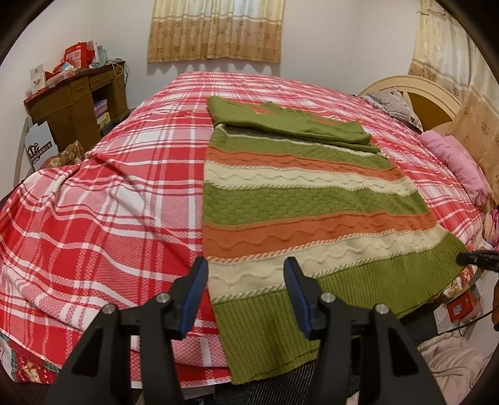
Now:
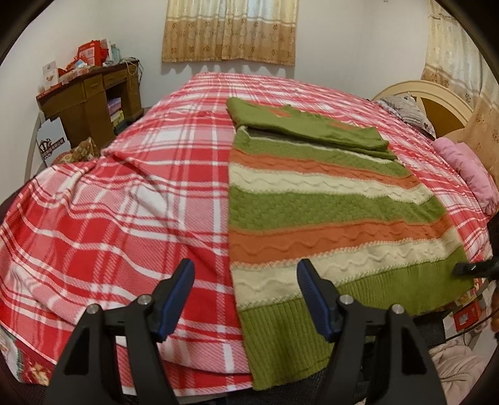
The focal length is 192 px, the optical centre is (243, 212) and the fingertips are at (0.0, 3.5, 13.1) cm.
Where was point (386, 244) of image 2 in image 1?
[366, 235]
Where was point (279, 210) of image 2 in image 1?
[254, 205]
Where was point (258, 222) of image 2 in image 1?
[232, 218]
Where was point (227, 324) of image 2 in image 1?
[203, 318]
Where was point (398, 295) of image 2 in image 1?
[382, 287]
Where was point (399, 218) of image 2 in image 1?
[381, 210]
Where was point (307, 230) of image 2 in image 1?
[282, 224]
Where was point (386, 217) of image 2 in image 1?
[367, 209]
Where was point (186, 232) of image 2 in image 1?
[162, 229]
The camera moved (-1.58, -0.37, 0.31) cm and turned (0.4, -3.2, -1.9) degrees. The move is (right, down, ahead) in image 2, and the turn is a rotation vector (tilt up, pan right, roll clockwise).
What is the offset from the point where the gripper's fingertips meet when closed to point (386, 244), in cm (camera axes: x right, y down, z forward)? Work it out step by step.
Match in image 1: (366, 235)
Lens distortion: too large to triangulate
Depth ≈ 18.9 cm
Right of the camera ≈ 17.9 cm
Down from the camera ≈ 3.9 cm
Offset = (right, down, depth) − fingertips = (17.9, 3.9, 18.9) − (0.0, 3.5, 13.1) = (17.9, 0.4, 5.8) cm
Between the fingers? no
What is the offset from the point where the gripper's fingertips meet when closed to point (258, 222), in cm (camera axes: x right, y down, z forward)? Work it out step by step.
Match in image 1: (232, 218)
Lens distortion: small
With the camera's turn undone = (232, 218) rotated by (-0.4, 3.2, 1.9) degrees = (243, 219)
Parallax in x = 243 − 258 = -15 px
Pixels from centre = 243 − 243 = 0 px
Depth = (focal length × move right − pixels from centre × move ahead) / parallax = (192 × (-1.58) − 0 × 0.31) / (-15) = (-303.36 − 0) / (-15) = -303.36 / (-15) = 20.2 cm
Right of the camera = (x − centre x) × depth / focal length = (258 − 243) × 20.2 / 192 = 1.6 cm
Down from the camera = (y − centre y) × depth / focal length = (222 − 212) × 20.2 / 192 = 1.1 cm
Offset = (right, down, depth) − fingertips = (1.6, 1.1, 20.2) − (0.0, 3.5, 13.1) = (1.6, -2.4, 7.1) cm
Between the fingers? no
